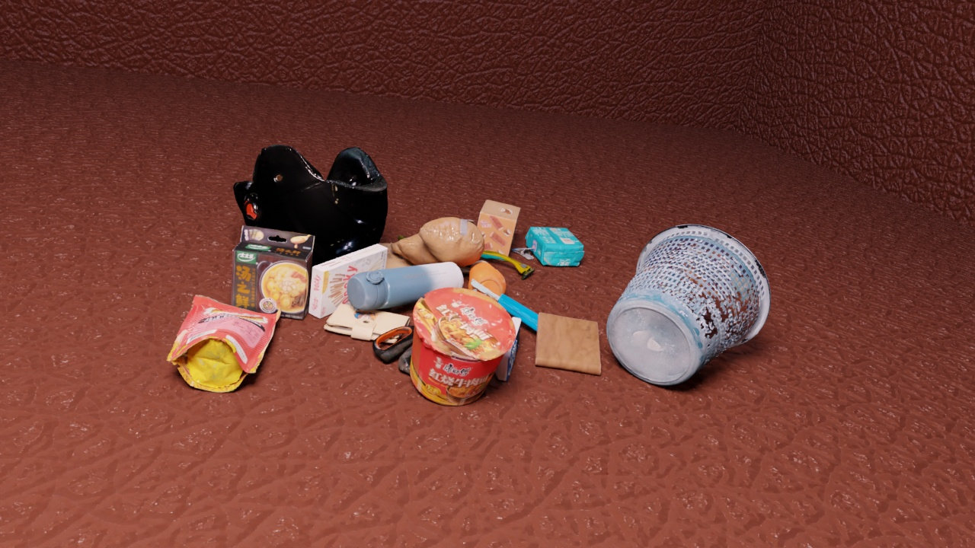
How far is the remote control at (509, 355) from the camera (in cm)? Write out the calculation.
Edge pixels: (519, 318), (500, 380)
True size across the line of sight ≈ 9.8 cm
Apparent size = √((519 − 500)² + (380 − 318)²) = 65 px
Focal length ≈ 700 px
Depth = focal length × true size ÷ apparent size = 700 × 9.8 ÷ 65 = 105.5 cm
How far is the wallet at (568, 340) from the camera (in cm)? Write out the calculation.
Edge pixels: (535, 344), (599, 344)
True size across the line of sight ≈ 10.0 cm
Apparent size = 599 − 535 = 64 px
Depth = focal length × true size ÷ apparent size = 700 × 10.0 ÷ 64 = 109.4 cm
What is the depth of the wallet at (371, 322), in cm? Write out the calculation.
Edge pixels: (334, 310), (407, 324)
True size across the line of sight ≈ 11.5 cm
Apparent size = √((407 − 334)² + (324 − 310)²) = 74 px
Depth = focal length × true size ÷ apparent size = 700 × 11.5 ÷ 74 = 108.8 cm
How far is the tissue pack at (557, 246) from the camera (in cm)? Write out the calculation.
Edge pixels: (526, 245), (583, 245)
True size across the line of sight ≈ 12.2 cm
Apparent size = 583 − 526 = 57 px
Depth = focal length × true size ÷ apparent size = 700 × 12.2 ÷ 57 = 149.8 cm
